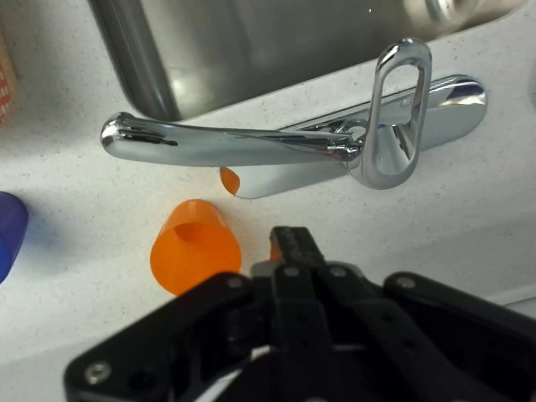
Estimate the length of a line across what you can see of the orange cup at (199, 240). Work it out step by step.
Physical size ~ 7.7 cm
Edge pixels: (149, 260), (231, 229)
Size in pixels = sqrt((231 - 149)**2 + (260 - 229)**2) = 88 px
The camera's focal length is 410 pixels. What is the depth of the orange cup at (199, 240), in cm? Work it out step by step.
Depth = focal length * physical size / size in pixels = 410 * 7.7 / 88 = 35.9 cm
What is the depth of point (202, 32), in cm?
38.0
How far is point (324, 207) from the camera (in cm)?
42.5
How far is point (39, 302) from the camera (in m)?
0.452
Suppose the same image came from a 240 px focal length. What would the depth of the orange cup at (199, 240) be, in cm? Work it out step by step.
Depth = focal length * physical size / size in pixels = 240 * 7.7 / 88 = 21.0 cm
